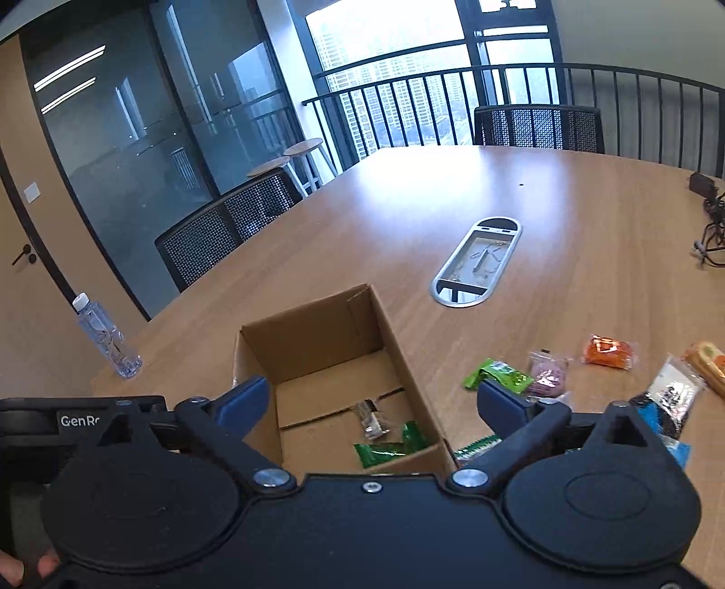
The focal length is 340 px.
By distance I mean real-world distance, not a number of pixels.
As the crow flies, pixel (228,323) to pixel (396,399) is 14.0in.
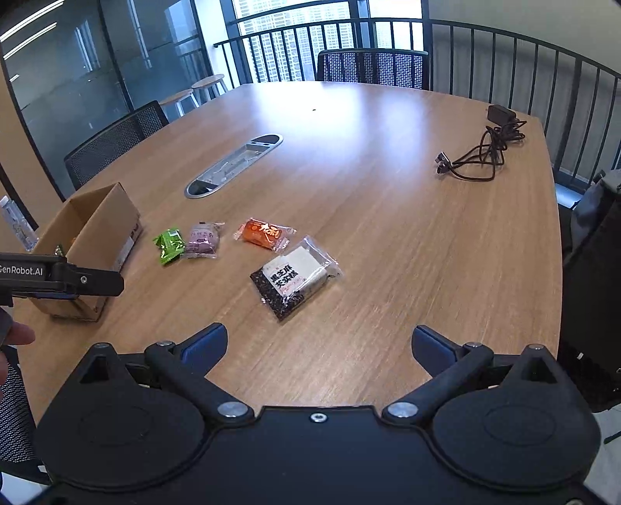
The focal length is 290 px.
As the crow flies, pixel (234,334) to pixel (465,60) is 66.8in.
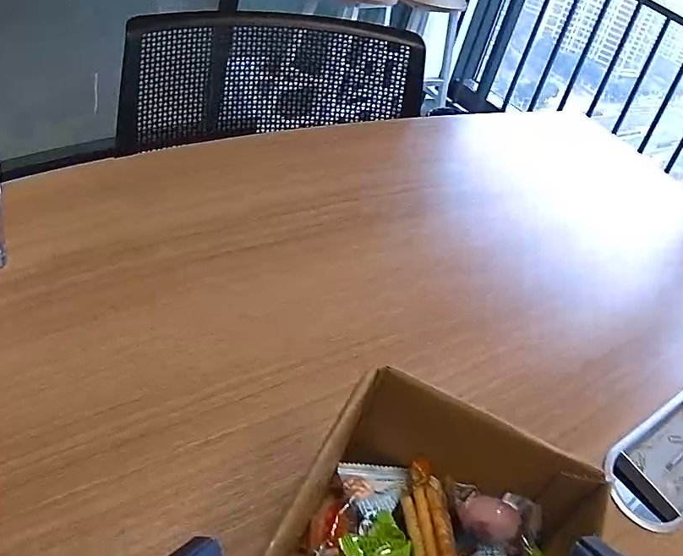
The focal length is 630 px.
As the crow flies, pixel (187,413) to pixel (62,231) is 9.8in.
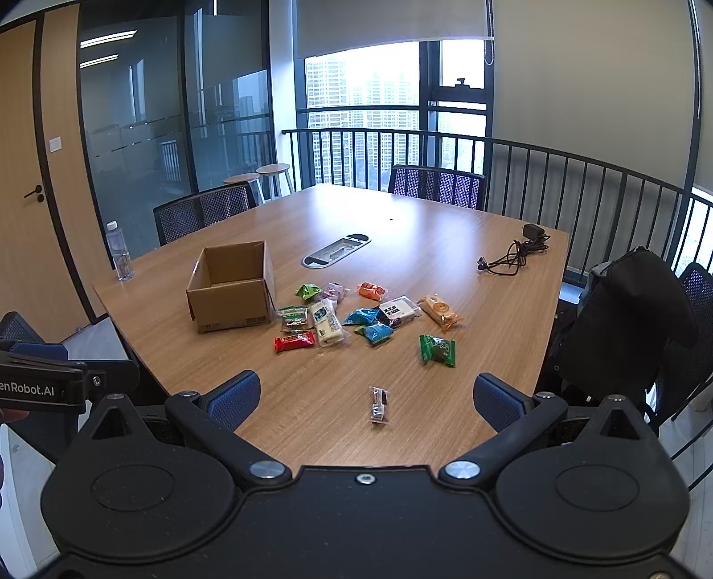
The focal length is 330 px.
As the crow flies, pixel (336,30) to pixel (227,114) is 45.3in.
